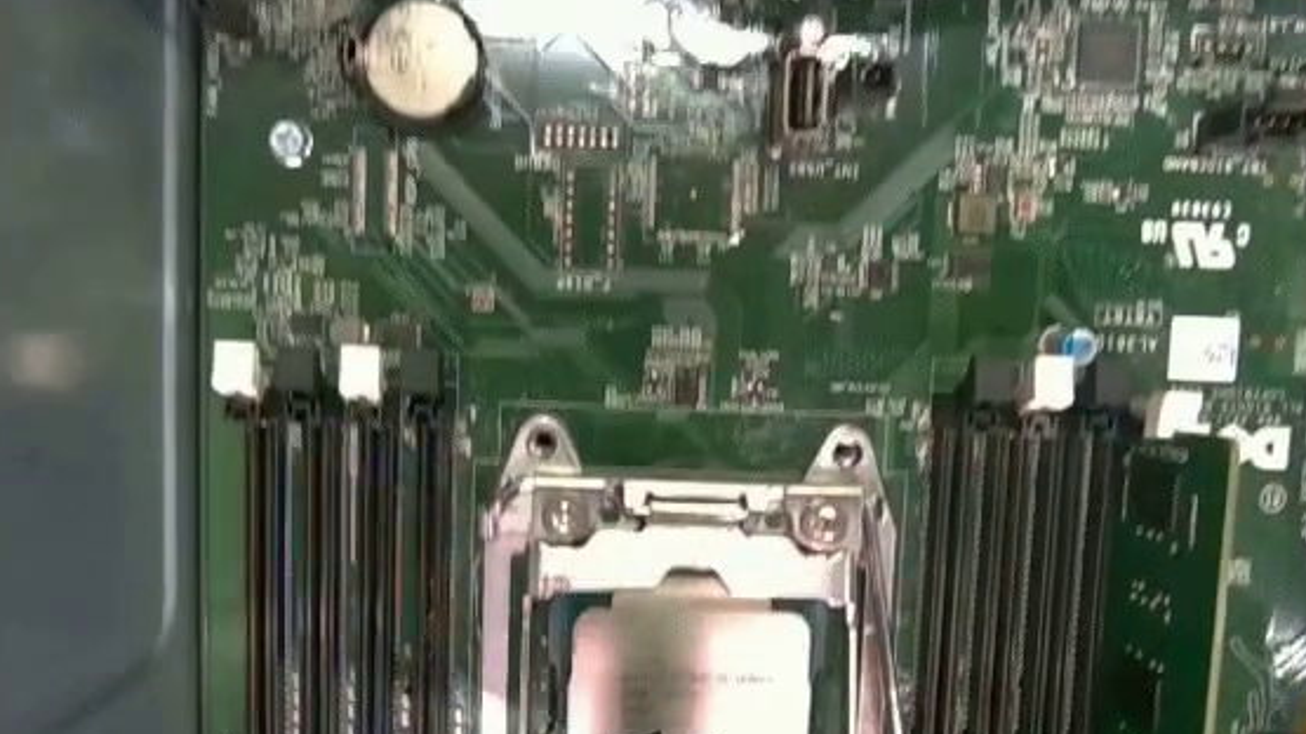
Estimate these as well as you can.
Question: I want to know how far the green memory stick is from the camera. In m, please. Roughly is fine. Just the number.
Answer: 0.16

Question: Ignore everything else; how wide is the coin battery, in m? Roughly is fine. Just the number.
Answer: 0.02

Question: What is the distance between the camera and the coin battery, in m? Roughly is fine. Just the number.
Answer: 0.16

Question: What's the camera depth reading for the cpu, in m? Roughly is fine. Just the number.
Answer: 0.17

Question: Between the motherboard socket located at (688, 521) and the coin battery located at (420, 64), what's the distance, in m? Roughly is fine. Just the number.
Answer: 0.09

